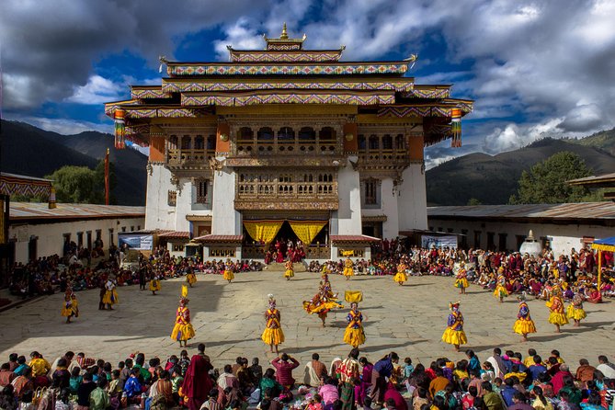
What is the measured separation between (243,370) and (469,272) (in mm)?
16426

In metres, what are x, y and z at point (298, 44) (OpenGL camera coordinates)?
(-0.82, 14.31, -37.00)

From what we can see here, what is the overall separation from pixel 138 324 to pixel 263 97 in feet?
52.5

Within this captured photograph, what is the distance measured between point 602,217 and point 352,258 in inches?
512

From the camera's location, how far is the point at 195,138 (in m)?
29.5

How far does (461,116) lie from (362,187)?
7.99m

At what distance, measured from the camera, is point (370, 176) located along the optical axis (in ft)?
95.3

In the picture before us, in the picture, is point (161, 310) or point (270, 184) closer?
point (161, 310)

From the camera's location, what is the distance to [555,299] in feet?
40.9

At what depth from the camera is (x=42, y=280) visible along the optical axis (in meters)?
18.2

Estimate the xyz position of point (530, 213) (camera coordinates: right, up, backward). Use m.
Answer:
(14.31, -0.56, -26.58)

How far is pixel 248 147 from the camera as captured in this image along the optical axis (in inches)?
1054

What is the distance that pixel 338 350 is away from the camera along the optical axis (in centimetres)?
1083

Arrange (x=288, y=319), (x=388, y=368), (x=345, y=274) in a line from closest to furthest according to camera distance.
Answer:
(x=388, y=368)
(x=288, y=319)
(x=345, y=274)

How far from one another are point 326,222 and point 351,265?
492cm

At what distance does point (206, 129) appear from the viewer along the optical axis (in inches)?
1147

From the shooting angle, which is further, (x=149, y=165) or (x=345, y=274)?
(x=149, y=165)

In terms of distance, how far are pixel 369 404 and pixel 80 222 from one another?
2736 cm

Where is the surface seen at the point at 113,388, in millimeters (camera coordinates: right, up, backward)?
(-3586, -3391, -7668)

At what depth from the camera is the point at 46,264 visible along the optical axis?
21609 mm

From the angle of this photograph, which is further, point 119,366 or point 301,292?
point 301,292

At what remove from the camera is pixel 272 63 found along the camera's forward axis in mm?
30297

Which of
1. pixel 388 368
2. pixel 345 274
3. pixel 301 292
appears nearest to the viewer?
pixel 388 368
